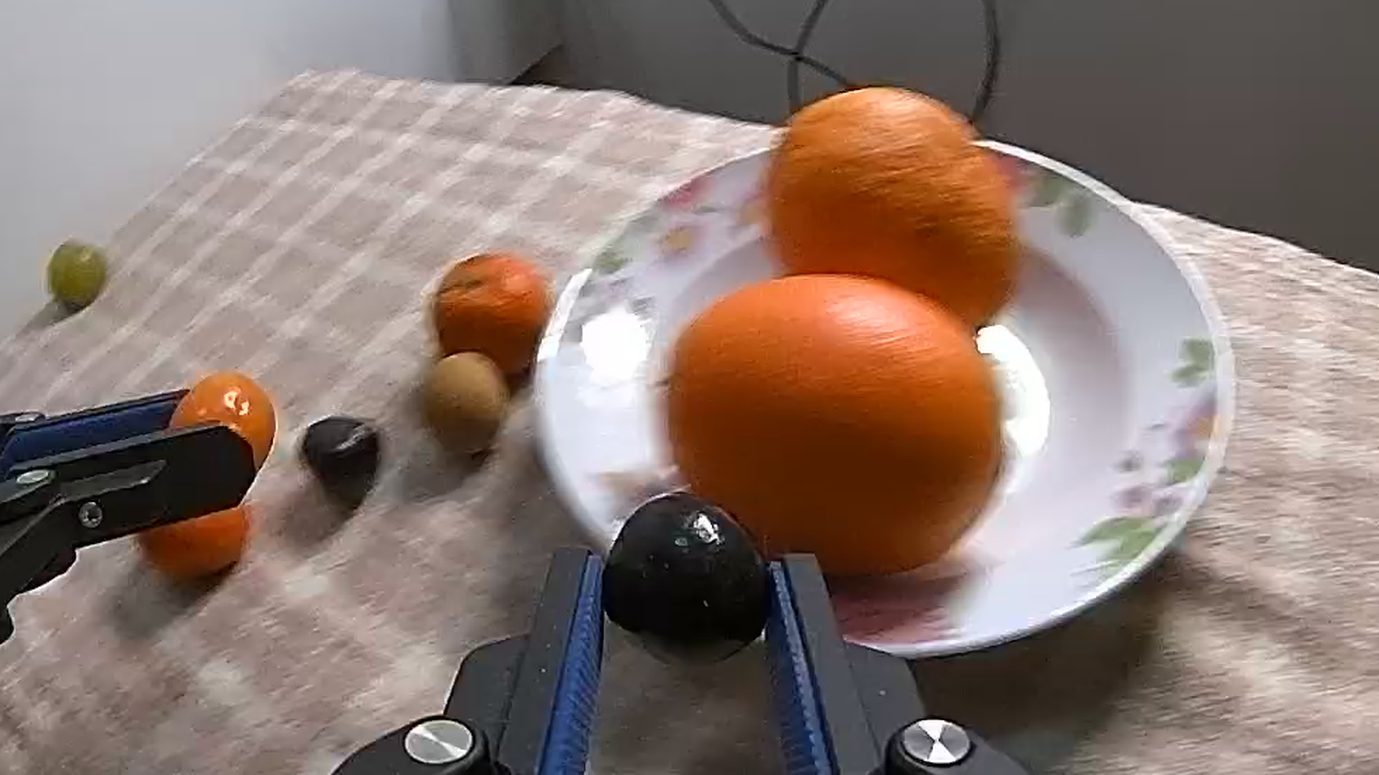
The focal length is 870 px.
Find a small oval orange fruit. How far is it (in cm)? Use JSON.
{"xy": [828, 405], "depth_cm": 16.1}
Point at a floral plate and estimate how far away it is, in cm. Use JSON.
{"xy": [1109, 355], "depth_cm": 21.4}
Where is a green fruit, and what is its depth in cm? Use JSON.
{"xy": [78, 266], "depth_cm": 35.5}
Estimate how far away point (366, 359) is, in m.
0.29
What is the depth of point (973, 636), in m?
0.15
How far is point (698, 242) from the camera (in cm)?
26.5
